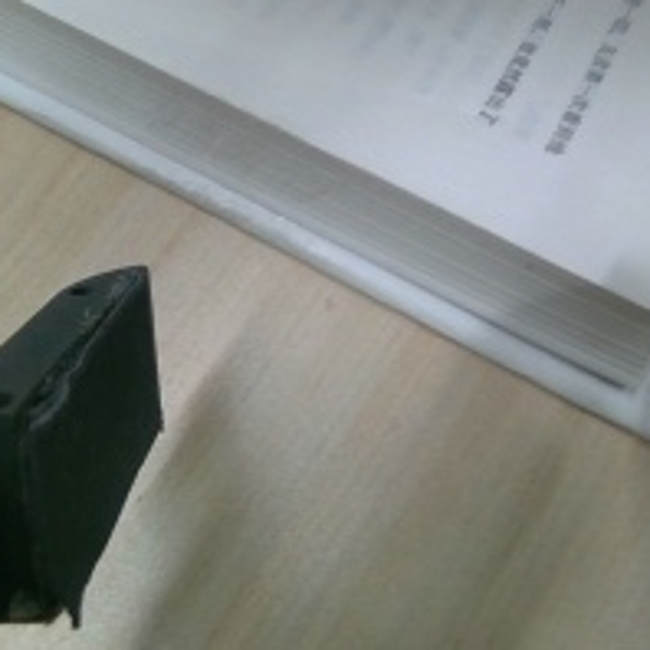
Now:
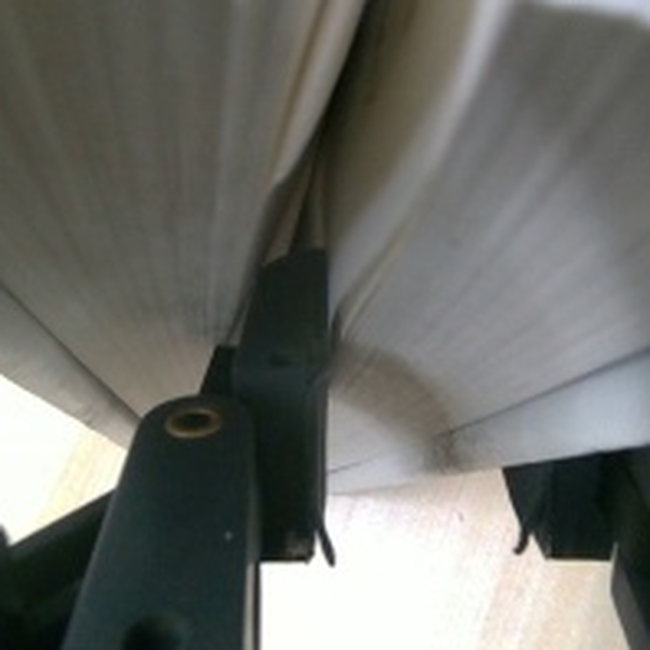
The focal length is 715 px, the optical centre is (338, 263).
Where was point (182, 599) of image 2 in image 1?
on the gripper
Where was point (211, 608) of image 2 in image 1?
on the gripper
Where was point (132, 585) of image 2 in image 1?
on the gripper
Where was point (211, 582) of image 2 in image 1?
on the gripper
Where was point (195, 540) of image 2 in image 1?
on the gripper
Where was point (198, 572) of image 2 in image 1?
on the gripper
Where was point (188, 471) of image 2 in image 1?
on the gripper
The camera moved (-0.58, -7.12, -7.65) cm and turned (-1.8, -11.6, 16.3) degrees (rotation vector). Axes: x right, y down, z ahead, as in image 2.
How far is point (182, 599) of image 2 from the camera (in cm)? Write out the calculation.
Match in image 1: it moves with the camera, so can't triangulate
Depth by eye ≈ 5.0 cm
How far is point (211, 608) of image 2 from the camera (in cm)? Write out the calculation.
Match in image 1: it moves with the camera, so can't triangulate
Depth by eye ≈ 4.9 cm
